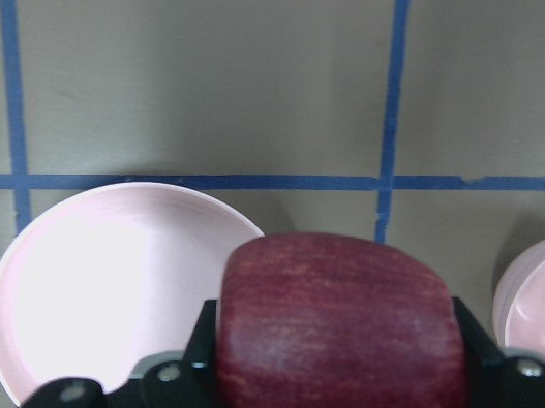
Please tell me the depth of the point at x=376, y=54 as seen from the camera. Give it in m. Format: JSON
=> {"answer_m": 0.310}
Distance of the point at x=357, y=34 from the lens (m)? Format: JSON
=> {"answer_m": 0.307}
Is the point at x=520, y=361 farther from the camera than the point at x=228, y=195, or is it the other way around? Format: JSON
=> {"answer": "point at x=228, y=195"}
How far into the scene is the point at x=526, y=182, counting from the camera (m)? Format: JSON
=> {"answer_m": 0.336}
